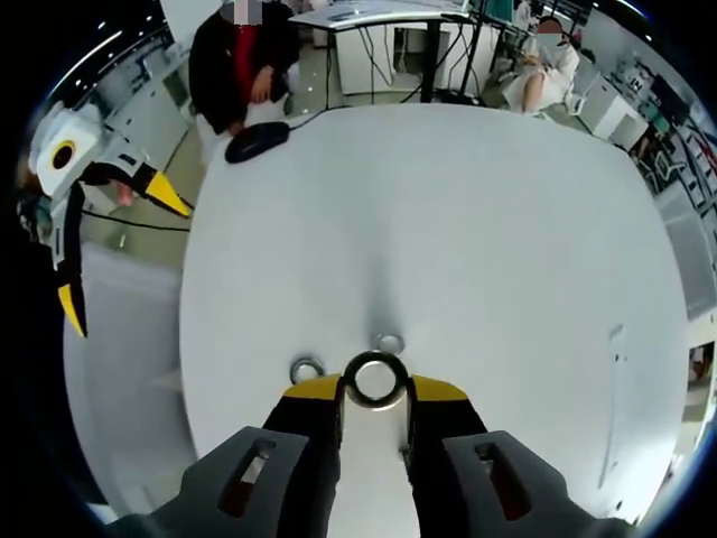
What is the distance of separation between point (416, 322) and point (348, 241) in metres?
0.11

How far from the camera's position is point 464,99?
1.33 m

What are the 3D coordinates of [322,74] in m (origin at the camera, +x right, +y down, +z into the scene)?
(-0.295, -1.317, 1.141)

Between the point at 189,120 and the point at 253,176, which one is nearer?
the point at 253,176

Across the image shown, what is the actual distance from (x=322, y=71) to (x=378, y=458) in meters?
1.84

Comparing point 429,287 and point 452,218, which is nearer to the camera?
point 429,287

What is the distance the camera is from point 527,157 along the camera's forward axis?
288 mm

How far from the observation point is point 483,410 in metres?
0.18

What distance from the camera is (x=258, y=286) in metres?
0.24

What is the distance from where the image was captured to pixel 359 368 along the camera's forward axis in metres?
0.12

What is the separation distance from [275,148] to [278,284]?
0.713ft

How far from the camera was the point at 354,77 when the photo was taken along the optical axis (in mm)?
1338

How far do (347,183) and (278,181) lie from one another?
95mm

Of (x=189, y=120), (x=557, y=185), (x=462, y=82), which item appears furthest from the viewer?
(x=189, y=120)

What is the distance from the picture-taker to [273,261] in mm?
245

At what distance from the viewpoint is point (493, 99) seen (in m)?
1.26

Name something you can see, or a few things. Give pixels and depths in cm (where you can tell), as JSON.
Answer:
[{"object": "large washer", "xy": [374, 379], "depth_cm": 20.2}, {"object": "person", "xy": [241, 55]}]

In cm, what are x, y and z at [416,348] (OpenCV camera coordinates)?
(4.6, 6.9, 21.0)
